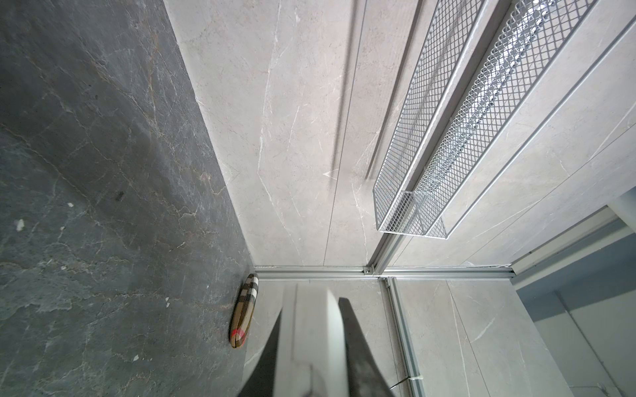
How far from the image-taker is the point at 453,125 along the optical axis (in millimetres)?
368

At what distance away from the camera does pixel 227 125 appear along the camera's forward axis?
375mm

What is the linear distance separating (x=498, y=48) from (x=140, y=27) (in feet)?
1.302

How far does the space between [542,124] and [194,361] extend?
51.7cm

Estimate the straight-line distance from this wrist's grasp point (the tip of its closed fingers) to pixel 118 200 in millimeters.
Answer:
188

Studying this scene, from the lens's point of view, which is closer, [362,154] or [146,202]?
[146,202]

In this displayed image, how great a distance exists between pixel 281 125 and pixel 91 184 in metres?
0.262

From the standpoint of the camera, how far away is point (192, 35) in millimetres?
280

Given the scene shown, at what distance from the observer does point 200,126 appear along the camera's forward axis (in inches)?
12.58

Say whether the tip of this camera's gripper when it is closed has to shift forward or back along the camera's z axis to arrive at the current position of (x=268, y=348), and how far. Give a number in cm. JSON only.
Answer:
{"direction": "back", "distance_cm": 2.6}

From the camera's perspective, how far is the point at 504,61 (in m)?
0.284

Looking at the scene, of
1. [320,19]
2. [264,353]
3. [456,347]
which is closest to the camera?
[264,353]

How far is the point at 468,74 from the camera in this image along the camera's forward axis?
1.071ft

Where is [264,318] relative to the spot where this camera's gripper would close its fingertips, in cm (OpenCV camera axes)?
(-17.1, 33.8, 62.0)

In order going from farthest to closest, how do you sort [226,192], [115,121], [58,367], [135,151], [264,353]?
[226,192], [135,151], [115,121], [58,367], [264,353]

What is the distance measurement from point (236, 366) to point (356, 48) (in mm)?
646

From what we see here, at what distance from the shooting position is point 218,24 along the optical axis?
0.275 metres

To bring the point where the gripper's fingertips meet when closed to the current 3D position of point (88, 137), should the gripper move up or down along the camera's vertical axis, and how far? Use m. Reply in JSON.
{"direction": "up", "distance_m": 0.084}

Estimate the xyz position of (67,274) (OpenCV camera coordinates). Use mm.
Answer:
(-162, 52, 144)

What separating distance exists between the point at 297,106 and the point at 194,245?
247 mm

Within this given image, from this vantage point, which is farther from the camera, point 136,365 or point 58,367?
point 136,365

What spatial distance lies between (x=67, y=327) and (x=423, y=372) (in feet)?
2.650

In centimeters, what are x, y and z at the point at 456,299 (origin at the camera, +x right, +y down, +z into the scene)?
(49.1, 36.8, 78.4)

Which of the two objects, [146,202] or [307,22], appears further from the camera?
[307,22]

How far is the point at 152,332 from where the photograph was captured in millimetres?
227

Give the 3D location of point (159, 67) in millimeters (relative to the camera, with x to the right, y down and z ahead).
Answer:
(-163, -116, 228)

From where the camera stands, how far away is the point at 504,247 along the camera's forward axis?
0.727 metres
